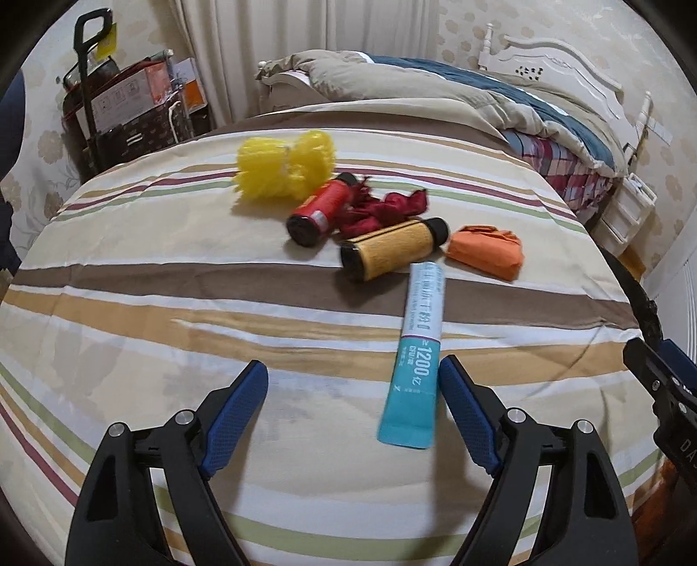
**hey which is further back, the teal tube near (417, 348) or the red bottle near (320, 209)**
The red bottle.

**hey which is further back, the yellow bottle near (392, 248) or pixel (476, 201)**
Pixel (476, 201).

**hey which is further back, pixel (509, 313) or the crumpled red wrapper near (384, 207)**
The crumpled red wrapper near (384, 207).

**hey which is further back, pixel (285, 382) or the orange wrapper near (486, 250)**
The orange wrapper near (486, 250).

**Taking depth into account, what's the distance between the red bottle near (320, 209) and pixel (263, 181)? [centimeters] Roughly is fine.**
About 5 centimeters.

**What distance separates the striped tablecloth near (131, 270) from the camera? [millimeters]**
About 153 millimeters.

